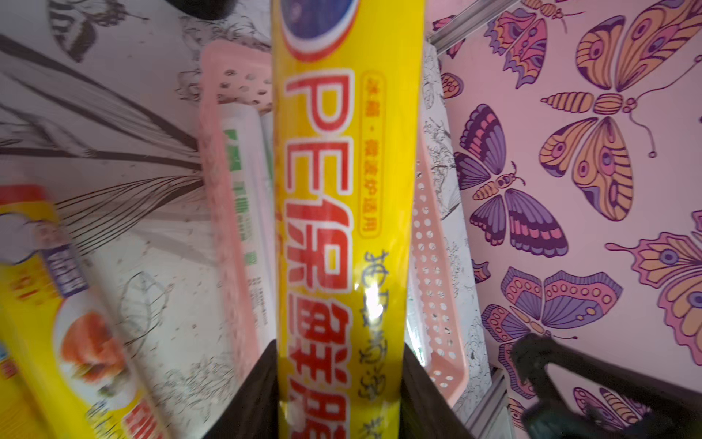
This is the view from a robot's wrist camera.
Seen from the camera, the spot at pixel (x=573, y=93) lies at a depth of 43.0 centimetres.
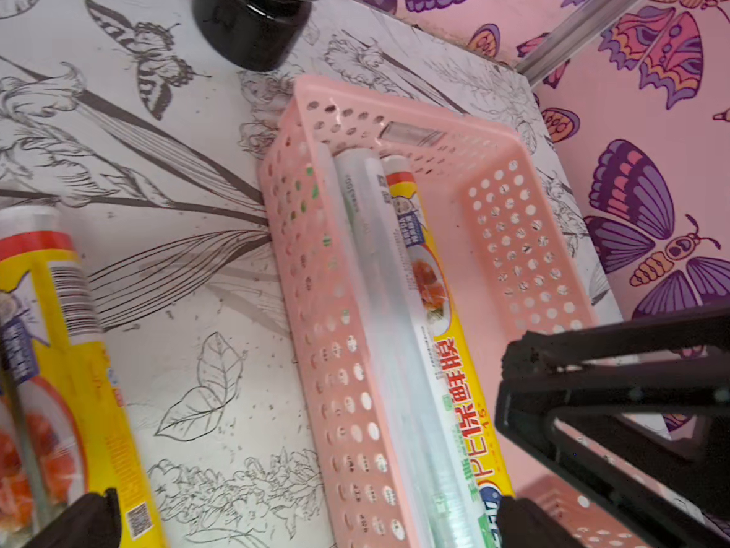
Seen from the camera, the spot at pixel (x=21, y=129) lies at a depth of 22.1 centimetres.
